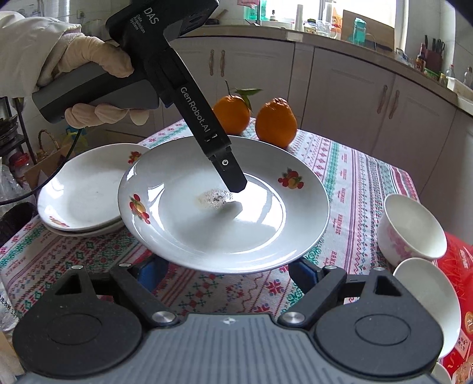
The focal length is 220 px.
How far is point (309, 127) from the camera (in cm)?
97.5
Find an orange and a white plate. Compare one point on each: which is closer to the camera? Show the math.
Orange: pixel (276, 124), depth ≈ 37.0 cm
White plate: pixel (171, 195), depth ≈ 18.5 cm
Depths: 18.5 < 37.0
Closer: white plate
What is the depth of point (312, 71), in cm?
80.5
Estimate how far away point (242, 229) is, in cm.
16.7
